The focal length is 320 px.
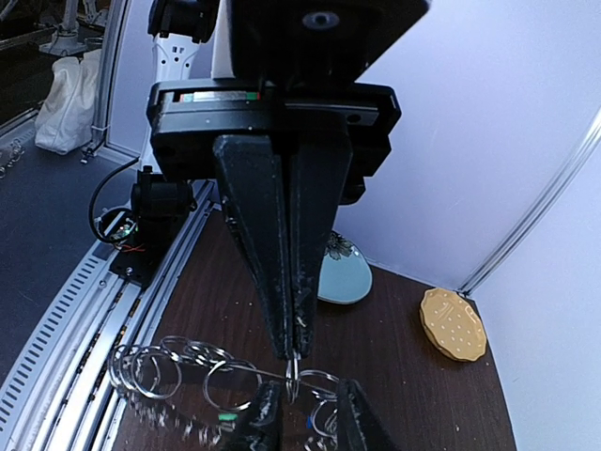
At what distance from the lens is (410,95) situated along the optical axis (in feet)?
1.774

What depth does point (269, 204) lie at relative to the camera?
0.101 metres

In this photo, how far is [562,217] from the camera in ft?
1.887

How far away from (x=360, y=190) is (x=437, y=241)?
655 millimetres

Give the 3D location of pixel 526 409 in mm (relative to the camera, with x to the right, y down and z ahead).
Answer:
(458, 384, 469)

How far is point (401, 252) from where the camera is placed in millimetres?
763

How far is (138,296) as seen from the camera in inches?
16.48

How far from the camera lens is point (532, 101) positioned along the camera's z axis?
1.665 ft

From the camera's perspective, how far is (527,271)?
63.4 centimetres

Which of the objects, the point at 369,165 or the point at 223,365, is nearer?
the point at 369,165

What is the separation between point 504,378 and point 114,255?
82.0cm

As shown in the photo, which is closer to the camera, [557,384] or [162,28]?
[162,28]

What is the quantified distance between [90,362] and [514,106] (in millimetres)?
834

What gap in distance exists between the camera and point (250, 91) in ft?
0.361

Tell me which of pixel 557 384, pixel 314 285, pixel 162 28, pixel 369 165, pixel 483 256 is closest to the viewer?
pixel 314 285

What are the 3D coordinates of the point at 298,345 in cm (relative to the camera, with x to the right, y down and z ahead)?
(-0.2, 4.2, 10.5)

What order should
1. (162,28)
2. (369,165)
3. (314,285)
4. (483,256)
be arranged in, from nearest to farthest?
(314,285)
(369,165)
(162,28)
(483,256)

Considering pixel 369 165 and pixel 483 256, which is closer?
pixel 369 165

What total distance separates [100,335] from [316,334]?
0.331 meters

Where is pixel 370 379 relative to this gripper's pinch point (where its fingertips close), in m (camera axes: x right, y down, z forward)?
(0.105, 0.199, 0.376)

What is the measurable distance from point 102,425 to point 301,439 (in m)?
0.250

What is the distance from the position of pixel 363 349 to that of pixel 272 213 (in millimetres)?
478

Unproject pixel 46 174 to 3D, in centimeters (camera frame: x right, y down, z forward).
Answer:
(-51.1, -9.6, 48.3)

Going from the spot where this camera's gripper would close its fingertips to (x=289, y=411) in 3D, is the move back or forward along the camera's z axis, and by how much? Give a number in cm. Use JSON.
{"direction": "forward", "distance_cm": 28.0}

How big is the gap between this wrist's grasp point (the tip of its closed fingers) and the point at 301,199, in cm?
6.3

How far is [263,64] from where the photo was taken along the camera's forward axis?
0.071 m

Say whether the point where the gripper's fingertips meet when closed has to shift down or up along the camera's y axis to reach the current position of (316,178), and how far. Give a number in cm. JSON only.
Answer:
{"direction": "up", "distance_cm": 6.9}
